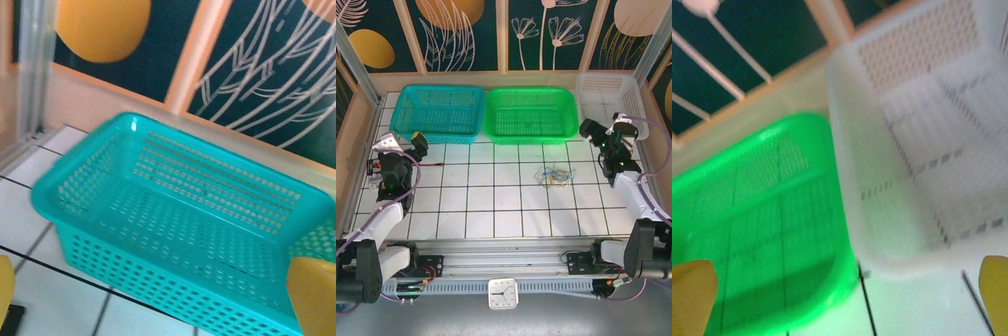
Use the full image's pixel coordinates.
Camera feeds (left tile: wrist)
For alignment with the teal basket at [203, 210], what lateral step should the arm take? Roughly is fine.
My estimate is 9 cm right.
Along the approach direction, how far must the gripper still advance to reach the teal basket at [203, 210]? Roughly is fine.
Something like 31 cm.
